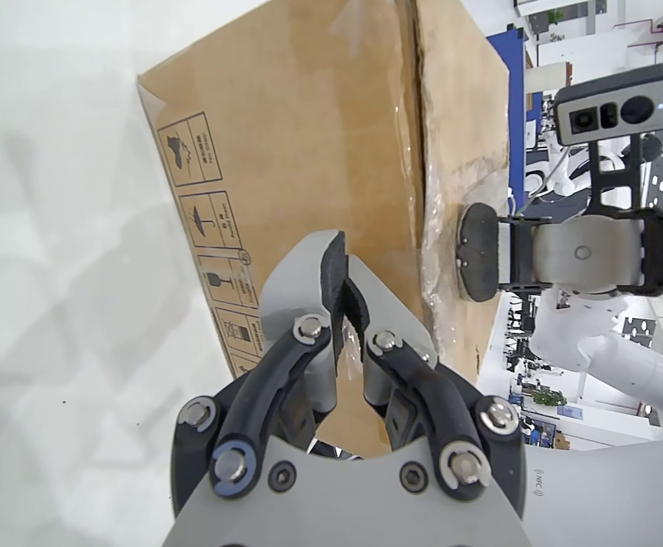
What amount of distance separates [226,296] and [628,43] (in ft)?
26.462

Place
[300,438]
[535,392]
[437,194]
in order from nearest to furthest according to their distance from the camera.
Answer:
[300,438] < [437,194] < [535,392]

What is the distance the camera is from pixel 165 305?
0.195 metres

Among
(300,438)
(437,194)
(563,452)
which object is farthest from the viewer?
(563,452)

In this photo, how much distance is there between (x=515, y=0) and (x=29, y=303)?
8.165 meters

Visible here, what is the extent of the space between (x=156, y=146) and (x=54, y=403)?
0.475 ft

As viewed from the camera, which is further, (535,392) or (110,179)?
(535,392)

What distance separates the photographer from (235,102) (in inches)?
5.57

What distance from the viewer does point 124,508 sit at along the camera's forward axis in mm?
180

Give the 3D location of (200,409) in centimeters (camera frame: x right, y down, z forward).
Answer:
(-3.0, 3.2, 7.4)

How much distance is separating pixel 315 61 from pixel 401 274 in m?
0.089

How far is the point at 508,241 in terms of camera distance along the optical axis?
0.616ft

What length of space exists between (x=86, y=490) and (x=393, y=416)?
18.5 centimetres

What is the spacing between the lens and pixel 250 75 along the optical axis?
0.432 ft

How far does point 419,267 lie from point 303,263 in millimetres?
47

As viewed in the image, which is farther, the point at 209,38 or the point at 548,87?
the point at 548,87

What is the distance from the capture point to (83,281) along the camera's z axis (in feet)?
0.522

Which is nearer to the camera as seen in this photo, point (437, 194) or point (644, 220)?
point (437, 194)

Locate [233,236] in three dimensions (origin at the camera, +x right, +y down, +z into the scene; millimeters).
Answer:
(-55, -21, 177)

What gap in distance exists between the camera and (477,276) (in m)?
0.186

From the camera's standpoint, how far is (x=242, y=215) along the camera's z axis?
167 mm

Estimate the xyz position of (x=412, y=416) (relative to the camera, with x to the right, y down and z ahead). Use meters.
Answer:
(0.019, 0.034, 0.075)

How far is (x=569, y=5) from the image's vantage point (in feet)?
15.855
